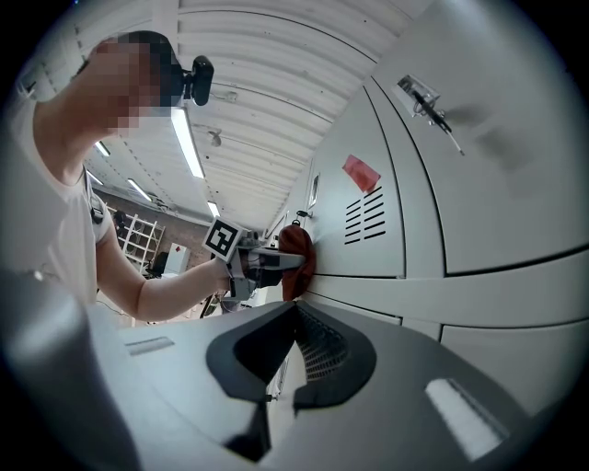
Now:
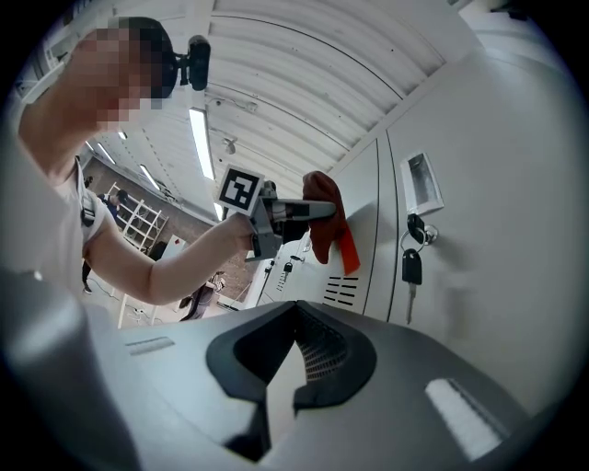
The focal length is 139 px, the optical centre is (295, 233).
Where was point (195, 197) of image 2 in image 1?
[188, 201]
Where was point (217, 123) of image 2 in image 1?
[199, 119]
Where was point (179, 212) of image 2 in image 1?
[174, 219]
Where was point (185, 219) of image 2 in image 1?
[182, 225]
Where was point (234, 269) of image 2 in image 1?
hidden
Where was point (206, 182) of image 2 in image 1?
[197, 183]
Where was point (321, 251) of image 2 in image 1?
moved
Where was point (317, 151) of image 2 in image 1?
[304, 130]
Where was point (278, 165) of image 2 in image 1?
[266, 151]
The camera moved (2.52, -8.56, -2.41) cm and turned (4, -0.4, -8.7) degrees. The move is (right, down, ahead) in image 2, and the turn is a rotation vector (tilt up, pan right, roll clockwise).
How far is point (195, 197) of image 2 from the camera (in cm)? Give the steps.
Same point in image 1: (188, 201)
Lens distortion: too large to triangulate
Depth ≈ 386.0 cm
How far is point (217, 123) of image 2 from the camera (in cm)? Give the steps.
Same point in image 1: (199, 119)
Lens distortion: too large to triangulate
Depth ≈ 140.9 cm
